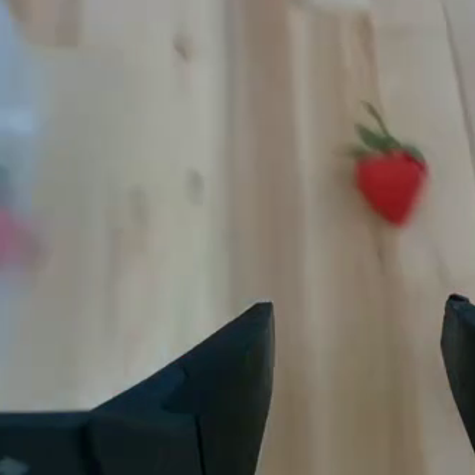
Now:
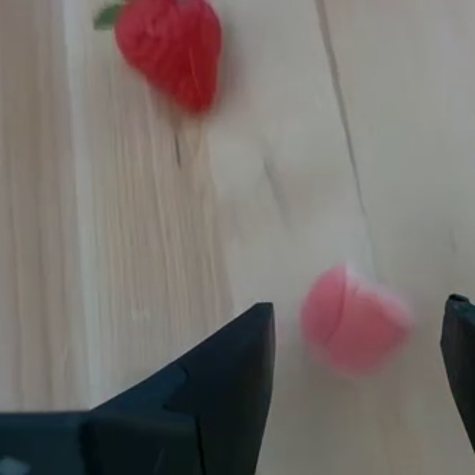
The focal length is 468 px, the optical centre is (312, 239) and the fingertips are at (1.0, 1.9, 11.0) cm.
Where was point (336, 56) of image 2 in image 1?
out of view
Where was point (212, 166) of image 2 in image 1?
[401, 260]
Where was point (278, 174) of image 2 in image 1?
[444, 273]
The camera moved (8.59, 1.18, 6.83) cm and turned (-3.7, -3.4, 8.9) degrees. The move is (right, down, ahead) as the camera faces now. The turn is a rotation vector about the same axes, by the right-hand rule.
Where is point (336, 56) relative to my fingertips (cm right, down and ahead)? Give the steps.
In image 1: out of view, so can't triangulate
Estimated depth ~ 15.5 cm
Right of the camera = (x - centre x) * depth / focal length = (336 - 312) * 15.5 / 468 = 0.8 cm
Down from the camera = (y - centre y) * depth / focal length = (56 - 239) * 15.5 / 468 = -6.1 cm
Offset = (right, down, depth) - fingertips = (0.8, -6.1, 15.5) - (1.0, 1.9, 11.0) = (-0.2, -8.0, 4.5) cm
Would closing now pinch that exact spot? no
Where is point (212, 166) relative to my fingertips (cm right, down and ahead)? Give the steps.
In image 1: (401, 260)
Lens distortion: small
Corrected for the turn = (401, 260) rotated by (3.7, 3.4, -8.9) degrees = (430, 214)
Shift in x = 430 - 212 = 218 px
Pixels from centre = 430 - 312 = 118 px
Depth = (focal length * move right - pixels from centre * move ahead) / shift = (468 * 8.59 - 118 * 6.83) / 218 = (4020.12 - 805.94) / 218 = 3214.18 / 218 = 14.7 cm
Right of the camera = (x - centre x) * depth / focal length = (212 - 312) * 14.7 / 468 = -3.1 cm
Down from the camera = (y - centre y) * depth / focal length = (166 - 239) * 14.7 / 468 = -2.3 cm
Offset = (right, down, depth) - fingertips = (-3.1, -2.3, 14.7) - (1.0, 1.9, 11.0) = (-4.1, -4.2, 3.7) cm
Would closing now pinch that exact spot? no
